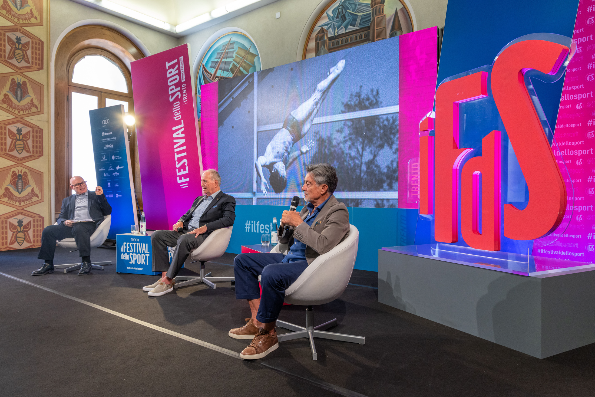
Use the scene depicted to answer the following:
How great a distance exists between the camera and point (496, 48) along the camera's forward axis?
139 inches

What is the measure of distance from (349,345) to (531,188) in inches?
60.1

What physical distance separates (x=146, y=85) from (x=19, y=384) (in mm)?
4282

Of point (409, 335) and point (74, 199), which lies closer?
point (409, 335)

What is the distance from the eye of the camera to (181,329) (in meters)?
2.71

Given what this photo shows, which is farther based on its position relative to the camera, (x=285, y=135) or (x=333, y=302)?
(x=285, y=135)

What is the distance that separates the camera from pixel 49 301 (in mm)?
3400

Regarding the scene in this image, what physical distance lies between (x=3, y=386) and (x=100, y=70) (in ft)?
25.7

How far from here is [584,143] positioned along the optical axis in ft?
10.1

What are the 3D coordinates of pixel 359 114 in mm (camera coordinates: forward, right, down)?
(5348, 880, -1198)

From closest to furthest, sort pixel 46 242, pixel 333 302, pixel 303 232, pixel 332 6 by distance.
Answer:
pixel 303 232, pixel 333 302, pixel 46 242, pixel 332 6

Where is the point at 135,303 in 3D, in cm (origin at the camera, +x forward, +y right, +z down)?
(336, -145, 94)

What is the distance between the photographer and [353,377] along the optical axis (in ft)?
6.56

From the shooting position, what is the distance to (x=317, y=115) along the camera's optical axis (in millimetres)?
5797

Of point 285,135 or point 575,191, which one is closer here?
point 575,191

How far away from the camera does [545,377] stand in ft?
6.57

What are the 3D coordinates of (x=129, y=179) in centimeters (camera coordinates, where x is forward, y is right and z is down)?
(589, -263, -31)

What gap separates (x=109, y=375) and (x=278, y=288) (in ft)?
3.34

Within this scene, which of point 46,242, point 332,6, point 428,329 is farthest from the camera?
point 332,6

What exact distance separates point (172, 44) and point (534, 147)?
29.3 ft

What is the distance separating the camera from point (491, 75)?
104 inches

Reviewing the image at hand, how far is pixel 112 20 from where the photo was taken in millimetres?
8023

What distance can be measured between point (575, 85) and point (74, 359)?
424 cm
